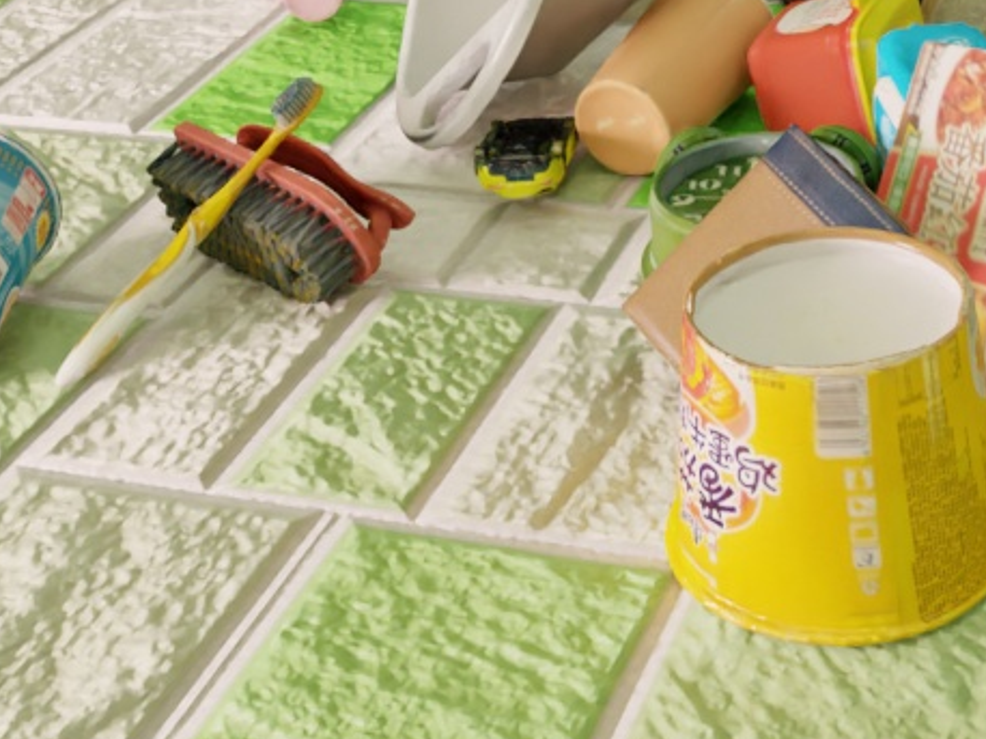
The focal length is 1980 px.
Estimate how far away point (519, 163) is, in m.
1.042
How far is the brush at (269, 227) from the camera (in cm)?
99.2
